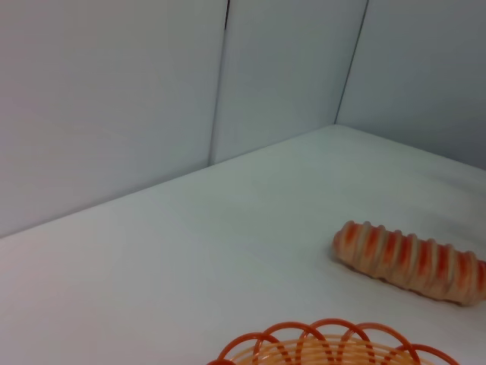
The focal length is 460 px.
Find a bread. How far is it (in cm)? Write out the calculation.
Position in the image: (413, 263)
Edges: (403, 288), (419, 238)
Size in pixels = √((419 - 403)² + (288 - 238)²) = 52 px
Real size ≈ 5.0 cm
Depth = focal length × real size / size in pixels = 460 × 5.0 / 52 = 44.2 cm
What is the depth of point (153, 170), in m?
0.540
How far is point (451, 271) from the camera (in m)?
0.411
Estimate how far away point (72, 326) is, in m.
0.325
